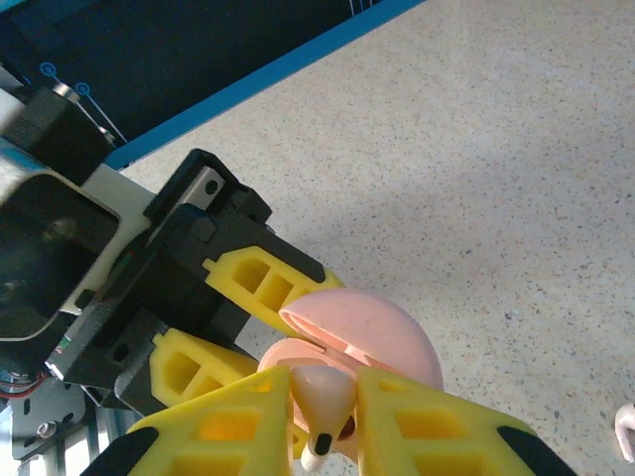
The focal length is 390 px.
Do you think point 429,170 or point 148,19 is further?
point 148,19

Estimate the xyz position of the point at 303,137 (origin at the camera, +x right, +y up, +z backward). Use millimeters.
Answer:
(-20, 131, -487)

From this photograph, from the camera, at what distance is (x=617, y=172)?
0.34 meters

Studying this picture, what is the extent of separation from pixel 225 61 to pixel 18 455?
0.55 metres

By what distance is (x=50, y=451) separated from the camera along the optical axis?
0.33 metres

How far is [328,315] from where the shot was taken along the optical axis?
97mm

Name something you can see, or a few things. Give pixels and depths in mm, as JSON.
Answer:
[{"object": "whitish-pink earbud", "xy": [325, 397], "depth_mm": 82}, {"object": "open case", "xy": [372, 331], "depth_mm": 95}, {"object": "speckled table", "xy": [496, 150], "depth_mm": 393}]

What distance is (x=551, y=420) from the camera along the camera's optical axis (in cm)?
24.9

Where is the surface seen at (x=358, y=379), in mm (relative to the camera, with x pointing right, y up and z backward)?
(8, -29, -82)

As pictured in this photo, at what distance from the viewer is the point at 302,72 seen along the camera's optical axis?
0.58 metres

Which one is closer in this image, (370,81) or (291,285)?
(291,285)

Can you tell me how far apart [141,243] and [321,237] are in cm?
25.5

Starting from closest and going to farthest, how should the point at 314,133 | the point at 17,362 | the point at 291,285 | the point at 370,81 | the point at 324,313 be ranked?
the point at 324,313
the point at 291,285
the point at 17,362
the point at 314,133
the point at 370,81

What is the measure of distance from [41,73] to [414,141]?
488 mm

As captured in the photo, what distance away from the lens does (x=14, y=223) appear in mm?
82

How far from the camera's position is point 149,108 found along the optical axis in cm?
59.8

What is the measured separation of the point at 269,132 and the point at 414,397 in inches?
18.84

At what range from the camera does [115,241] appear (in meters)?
0.14
